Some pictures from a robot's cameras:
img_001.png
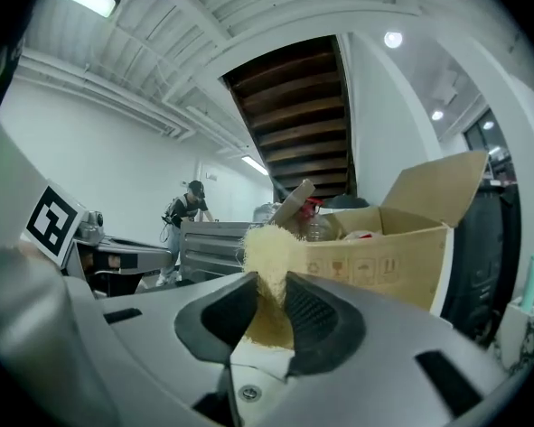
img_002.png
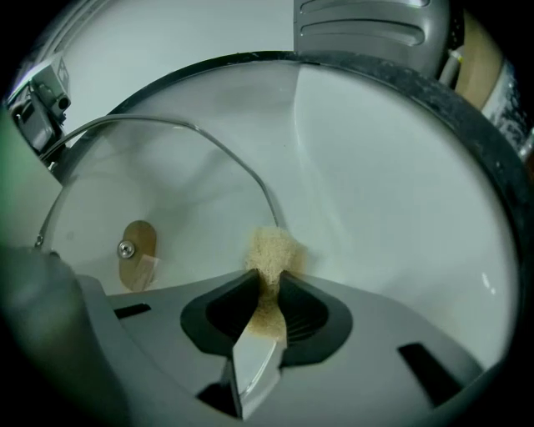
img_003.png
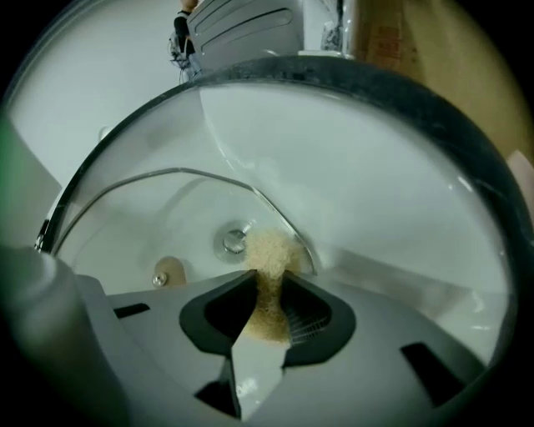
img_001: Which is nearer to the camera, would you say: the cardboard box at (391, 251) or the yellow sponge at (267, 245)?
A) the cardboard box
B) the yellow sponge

B

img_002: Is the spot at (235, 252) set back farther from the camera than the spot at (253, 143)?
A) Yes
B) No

B

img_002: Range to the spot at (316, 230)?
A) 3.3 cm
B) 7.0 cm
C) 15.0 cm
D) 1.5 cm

C

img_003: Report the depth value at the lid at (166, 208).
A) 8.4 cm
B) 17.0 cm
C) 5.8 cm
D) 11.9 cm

B

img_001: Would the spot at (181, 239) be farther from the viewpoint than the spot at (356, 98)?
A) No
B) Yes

A

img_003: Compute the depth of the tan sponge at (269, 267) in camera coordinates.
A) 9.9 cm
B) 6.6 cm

A

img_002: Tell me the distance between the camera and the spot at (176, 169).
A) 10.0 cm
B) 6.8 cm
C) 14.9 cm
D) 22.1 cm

C

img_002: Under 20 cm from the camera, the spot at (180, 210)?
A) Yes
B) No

A

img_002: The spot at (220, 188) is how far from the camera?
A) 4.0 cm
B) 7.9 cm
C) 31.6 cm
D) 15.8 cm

D

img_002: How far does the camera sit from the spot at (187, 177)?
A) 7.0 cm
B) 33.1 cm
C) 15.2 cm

C

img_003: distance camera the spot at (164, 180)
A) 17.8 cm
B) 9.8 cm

A

